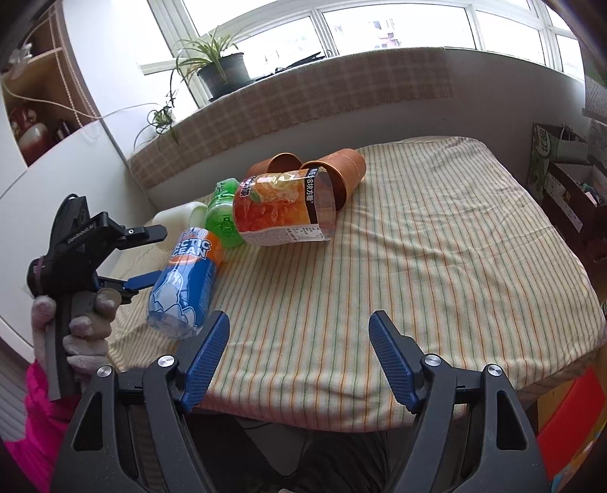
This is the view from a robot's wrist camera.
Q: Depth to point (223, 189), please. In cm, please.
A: 33.0cm
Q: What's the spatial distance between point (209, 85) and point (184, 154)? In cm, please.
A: 21.5cm
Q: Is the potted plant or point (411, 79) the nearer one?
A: Point (411, 79)
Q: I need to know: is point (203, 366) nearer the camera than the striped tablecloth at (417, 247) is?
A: Yes
